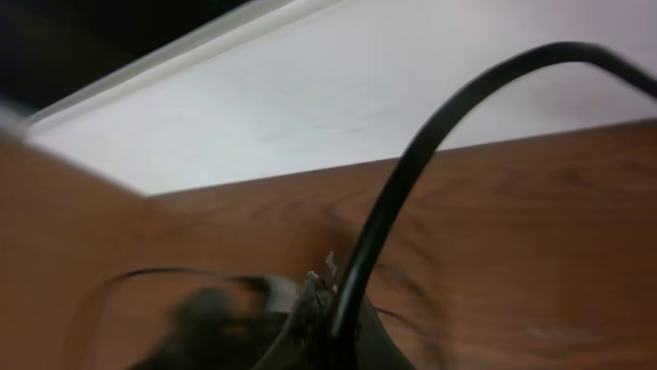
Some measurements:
Prompt: What's the z-distance of the point at <652, 188> from the camera?
Response: 45.5 cm

Prompt: Where along the depth axis is the point at <159, 50>, counting from the camera?
Response: 55.9 cm

Prompt: Of the point at <228, 194> and the point at <325, 136>, which sits deeper in the scene?
Response: the point at <228, 194>

Prompt: How far is the point at <451, 342> to the point at <325, 136>?
Response: 40.7 cm

